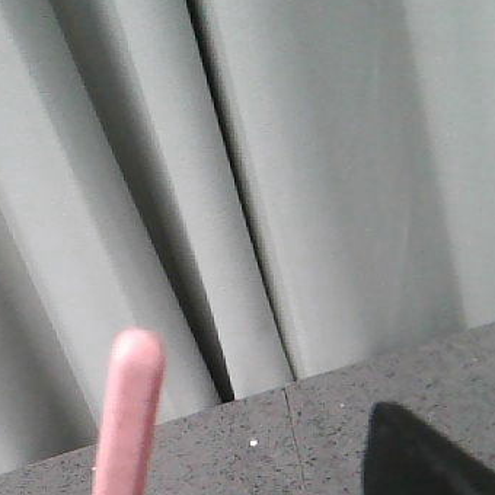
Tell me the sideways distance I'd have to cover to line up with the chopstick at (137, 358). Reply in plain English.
My estimate is 0.5 cm to the left.
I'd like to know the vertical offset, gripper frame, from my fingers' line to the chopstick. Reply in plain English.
Offset is 2.7 cm up.
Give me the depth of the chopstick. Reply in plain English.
The depth is 9.3 cm.
